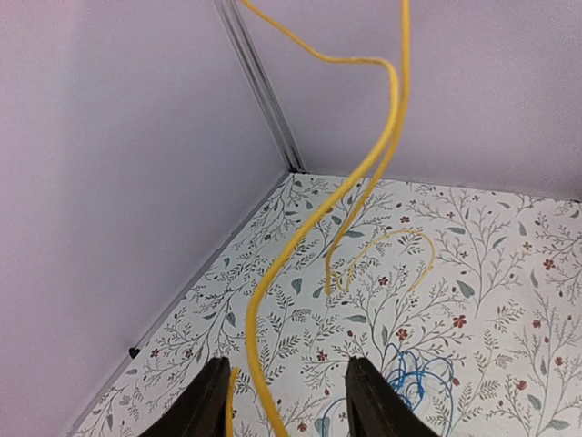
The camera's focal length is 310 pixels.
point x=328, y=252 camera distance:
50 cm.
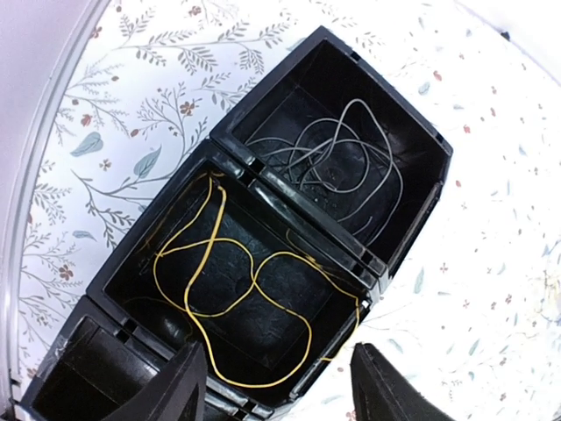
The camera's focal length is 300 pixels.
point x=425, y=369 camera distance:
27 cm.
